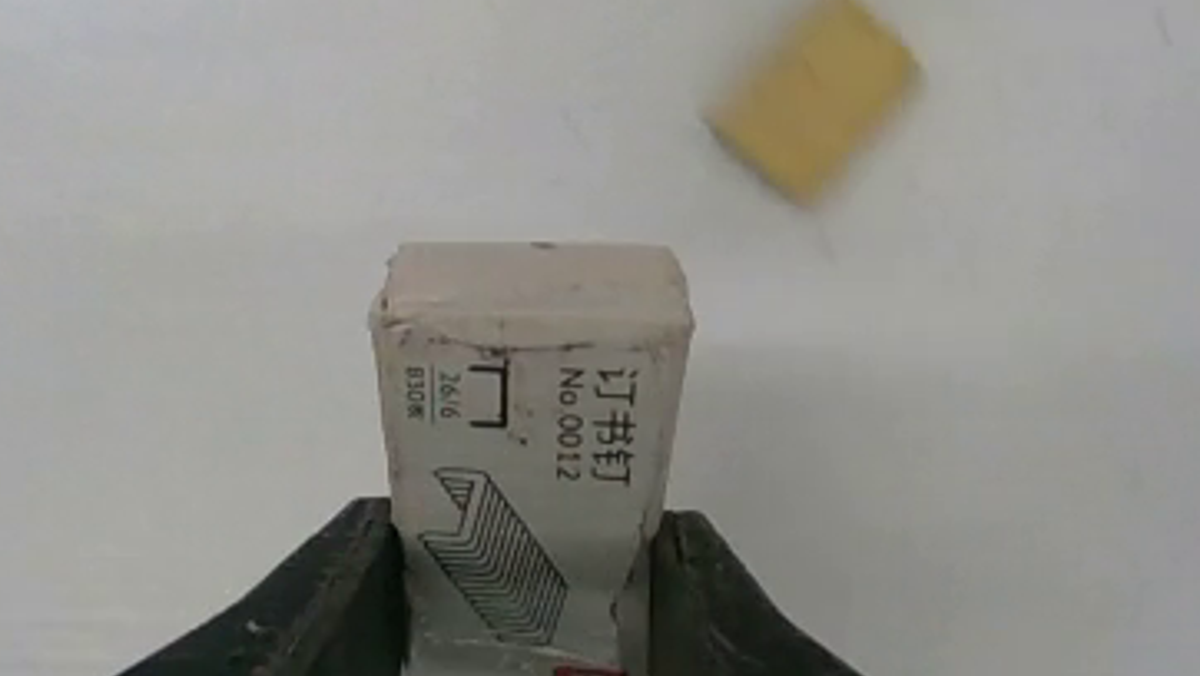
the yellow eraser width across:
3.2 cm.
